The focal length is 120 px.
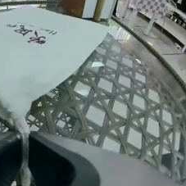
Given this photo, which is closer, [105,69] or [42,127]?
[42,127]

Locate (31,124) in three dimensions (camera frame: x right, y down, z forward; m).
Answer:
(-0.067, 0.040, 0.131)

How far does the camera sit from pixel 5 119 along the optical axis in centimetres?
11.7

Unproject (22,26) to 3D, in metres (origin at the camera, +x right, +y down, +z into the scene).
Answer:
(-0.135, -0.141, 0.205)

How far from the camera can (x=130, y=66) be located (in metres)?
0.269

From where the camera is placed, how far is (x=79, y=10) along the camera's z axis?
1.020 ft

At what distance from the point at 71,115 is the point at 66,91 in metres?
0.037

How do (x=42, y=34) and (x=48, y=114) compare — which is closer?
(x=48, y=114)

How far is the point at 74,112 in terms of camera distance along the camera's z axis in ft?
0.534

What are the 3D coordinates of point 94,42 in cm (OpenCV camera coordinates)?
(0.8, -9.6, 24.3)

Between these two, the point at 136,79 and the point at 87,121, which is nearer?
the point at 87,121

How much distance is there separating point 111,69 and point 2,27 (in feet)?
0.788

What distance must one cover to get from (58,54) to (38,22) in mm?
127

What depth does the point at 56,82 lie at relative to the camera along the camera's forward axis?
0.161 m

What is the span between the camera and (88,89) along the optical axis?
0.632 feet

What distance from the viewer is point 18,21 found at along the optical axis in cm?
21.3

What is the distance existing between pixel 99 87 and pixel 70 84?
0.154 feet

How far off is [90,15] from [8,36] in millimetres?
247

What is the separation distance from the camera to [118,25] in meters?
0.379

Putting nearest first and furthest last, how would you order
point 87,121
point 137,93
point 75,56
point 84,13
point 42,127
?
1. point 42,127
2. point 87,121
3. point 75,56
4. point 137,93
5. point 84,13

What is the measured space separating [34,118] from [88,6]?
12.31 inches

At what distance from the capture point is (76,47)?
208 millimetres

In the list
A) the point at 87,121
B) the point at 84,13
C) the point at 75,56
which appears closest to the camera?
the point at 87,121
